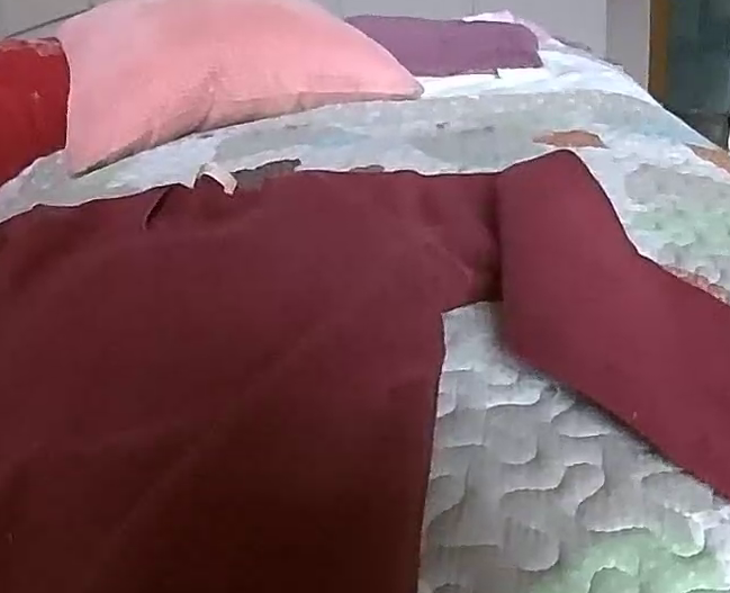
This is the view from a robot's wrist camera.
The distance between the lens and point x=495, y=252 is 13.3 in.
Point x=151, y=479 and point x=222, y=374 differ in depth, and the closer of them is point x=151, y=479.
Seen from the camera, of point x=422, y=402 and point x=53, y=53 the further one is point x=53, y=53.
